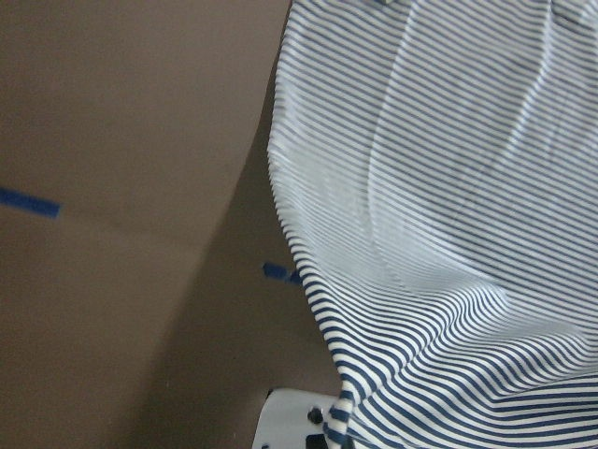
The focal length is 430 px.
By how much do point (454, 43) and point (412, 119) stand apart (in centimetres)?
7.5

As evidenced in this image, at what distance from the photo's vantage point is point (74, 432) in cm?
30.2

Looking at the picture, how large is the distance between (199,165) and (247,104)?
0.191 feet

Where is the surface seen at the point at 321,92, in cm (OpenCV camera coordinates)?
(1.7, -10.5, 33.7)

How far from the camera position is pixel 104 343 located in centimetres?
30.6

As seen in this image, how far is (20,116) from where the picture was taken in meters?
0.295

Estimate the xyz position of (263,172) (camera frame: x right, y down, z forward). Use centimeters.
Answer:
(-2.7, -4.1, 32.7)

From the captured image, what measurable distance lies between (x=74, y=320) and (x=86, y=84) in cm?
16.4

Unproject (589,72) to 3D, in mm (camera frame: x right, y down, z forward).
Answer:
(255, -136, 380)

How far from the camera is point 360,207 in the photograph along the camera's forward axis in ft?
1.109

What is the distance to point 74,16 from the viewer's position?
0.301 meters

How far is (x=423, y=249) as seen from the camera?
0.349 metres

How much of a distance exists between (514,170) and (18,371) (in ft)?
1.340

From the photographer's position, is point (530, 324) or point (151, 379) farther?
point (530, 324)

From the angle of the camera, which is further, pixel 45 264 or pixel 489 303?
pixel 489 303

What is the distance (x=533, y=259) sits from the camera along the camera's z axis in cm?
37.2

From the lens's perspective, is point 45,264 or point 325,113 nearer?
point 45,264

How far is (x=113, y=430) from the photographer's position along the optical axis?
0.307 meters

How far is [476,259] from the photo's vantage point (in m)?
0.361

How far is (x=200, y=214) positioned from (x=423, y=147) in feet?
0.607

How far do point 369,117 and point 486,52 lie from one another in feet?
0.390
